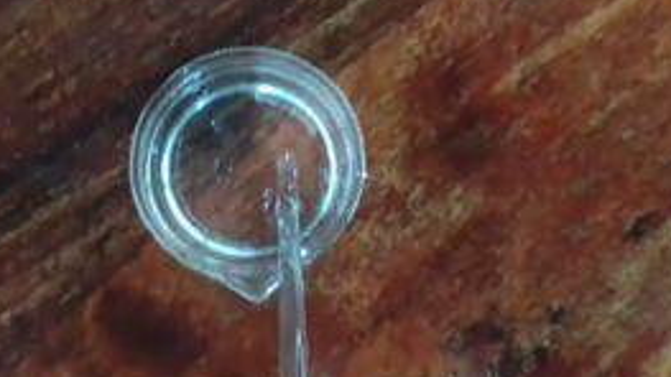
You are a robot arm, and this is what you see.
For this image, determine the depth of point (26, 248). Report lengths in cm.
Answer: 51.8 cm from the camera.
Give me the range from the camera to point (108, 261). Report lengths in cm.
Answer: Point (108, 261) sits about 52.0 cm away.
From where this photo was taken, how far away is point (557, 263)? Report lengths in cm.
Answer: 53.4 cm.
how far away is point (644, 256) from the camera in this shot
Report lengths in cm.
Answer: Looks like 53.6 cm.
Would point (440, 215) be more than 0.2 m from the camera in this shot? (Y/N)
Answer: Y.
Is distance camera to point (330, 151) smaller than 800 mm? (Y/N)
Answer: Y.
